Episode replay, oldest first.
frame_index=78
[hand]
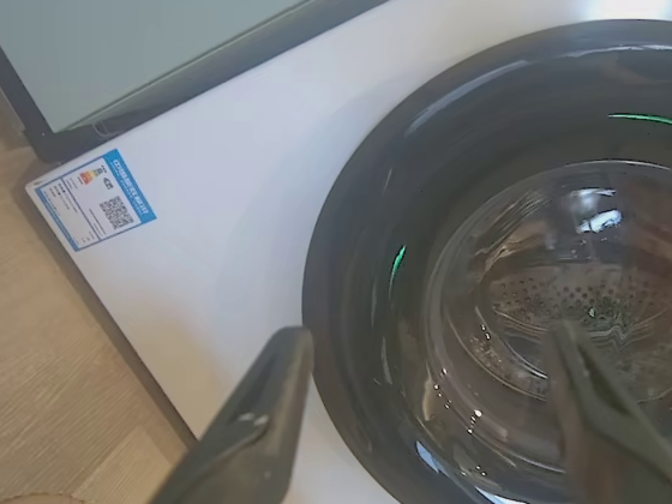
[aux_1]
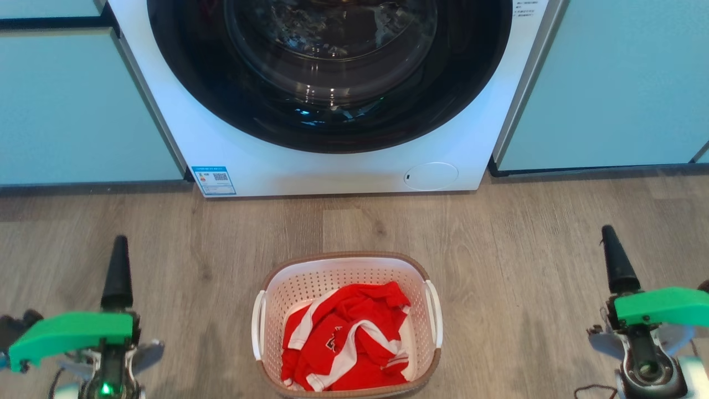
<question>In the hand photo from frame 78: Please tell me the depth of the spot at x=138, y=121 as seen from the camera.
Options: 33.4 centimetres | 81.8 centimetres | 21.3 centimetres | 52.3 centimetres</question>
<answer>52.3 centimetres</answer>
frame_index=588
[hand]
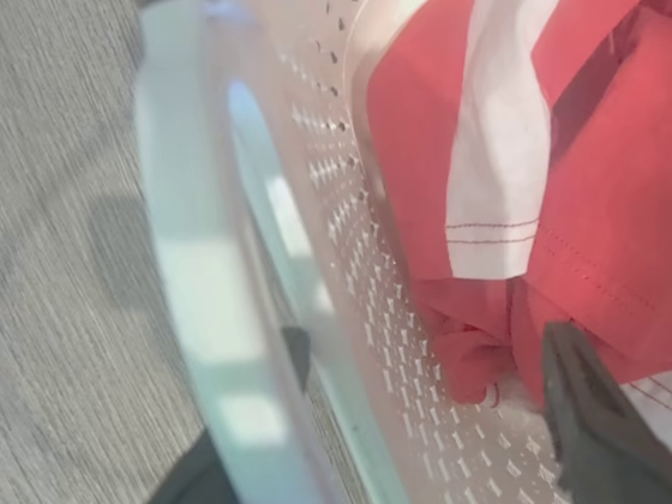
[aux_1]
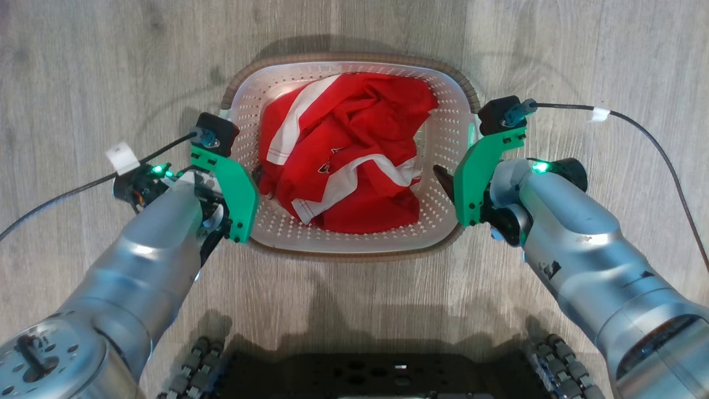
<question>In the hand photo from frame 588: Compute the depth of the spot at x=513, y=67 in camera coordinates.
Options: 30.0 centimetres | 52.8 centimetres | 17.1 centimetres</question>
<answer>17.1 centimetres</answer>
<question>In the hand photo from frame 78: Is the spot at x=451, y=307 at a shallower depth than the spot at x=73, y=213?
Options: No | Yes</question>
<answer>Yes</answer>
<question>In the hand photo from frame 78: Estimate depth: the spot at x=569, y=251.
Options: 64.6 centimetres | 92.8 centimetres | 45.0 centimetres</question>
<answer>45.0 centimetres</answer>
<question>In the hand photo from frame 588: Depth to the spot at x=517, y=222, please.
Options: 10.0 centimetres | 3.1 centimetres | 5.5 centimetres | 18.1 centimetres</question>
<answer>18.1 centimetres</answer>
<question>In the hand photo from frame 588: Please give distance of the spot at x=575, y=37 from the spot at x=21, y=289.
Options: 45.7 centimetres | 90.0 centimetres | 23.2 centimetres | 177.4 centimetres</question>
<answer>23.2 centimetres</answer>
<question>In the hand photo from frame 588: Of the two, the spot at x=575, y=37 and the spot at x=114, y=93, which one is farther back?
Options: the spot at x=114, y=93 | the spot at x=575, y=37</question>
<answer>the spot at x=114, y=93</answer>
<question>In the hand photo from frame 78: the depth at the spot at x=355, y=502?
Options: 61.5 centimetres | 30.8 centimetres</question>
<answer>61.5 centimetres</answer>
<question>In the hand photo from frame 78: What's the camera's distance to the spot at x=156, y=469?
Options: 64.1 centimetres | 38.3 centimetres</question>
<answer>64.1 centimetres</answer>
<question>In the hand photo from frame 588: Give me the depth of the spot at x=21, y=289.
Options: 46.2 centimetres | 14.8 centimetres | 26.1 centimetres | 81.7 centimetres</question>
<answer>26.1 centimetres</answer>
